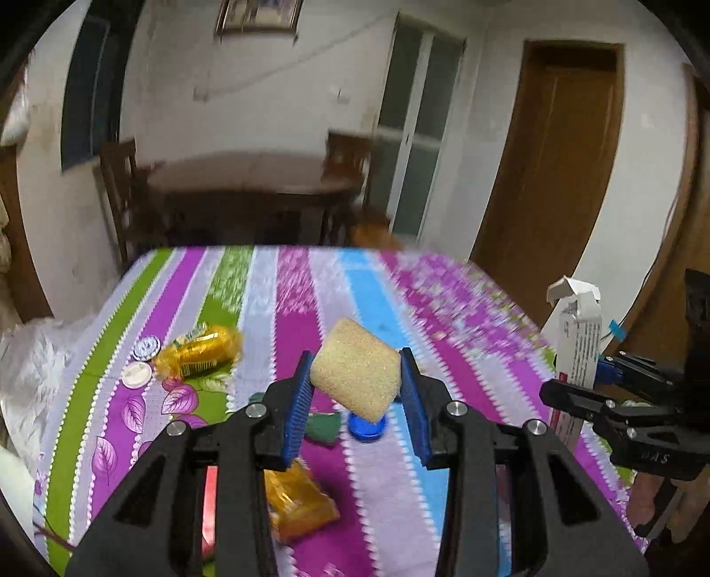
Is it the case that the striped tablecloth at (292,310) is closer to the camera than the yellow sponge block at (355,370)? No.
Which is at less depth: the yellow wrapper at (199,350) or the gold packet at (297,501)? The gold packet.
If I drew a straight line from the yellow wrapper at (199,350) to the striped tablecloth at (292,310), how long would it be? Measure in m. Around 0.150 m.
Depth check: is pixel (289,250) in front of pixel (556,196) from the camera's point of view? Yes.
